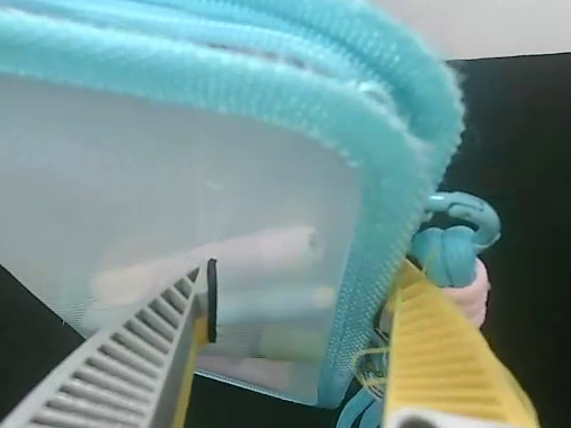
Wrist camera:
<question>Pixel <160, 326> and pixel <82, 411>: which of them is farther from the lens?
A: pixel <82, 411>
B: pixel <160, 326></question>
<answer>B</answer>
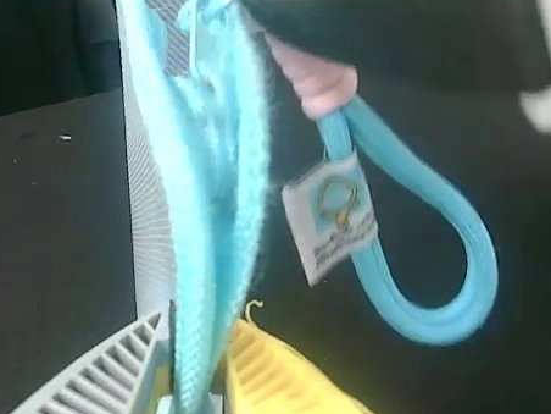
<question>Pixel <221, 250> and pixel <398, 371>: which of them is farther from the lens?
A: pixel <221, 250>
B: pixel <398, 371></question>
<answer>B</answer>
